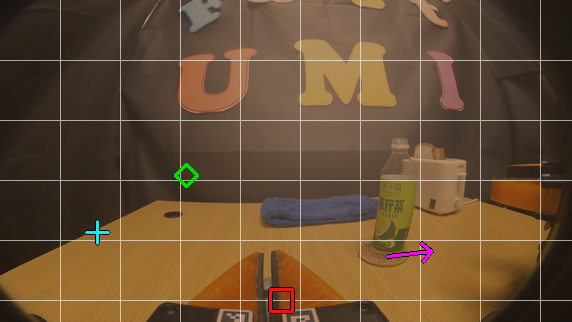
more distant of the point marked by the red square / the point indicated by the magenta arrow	point indicated by the magenta arrow
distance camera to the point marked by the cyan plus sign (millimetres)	284
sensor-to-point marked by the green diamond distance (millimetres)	644
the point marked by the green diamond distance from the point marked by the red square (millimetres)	657
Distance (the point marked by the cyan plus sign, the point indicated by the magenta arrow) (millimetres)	667
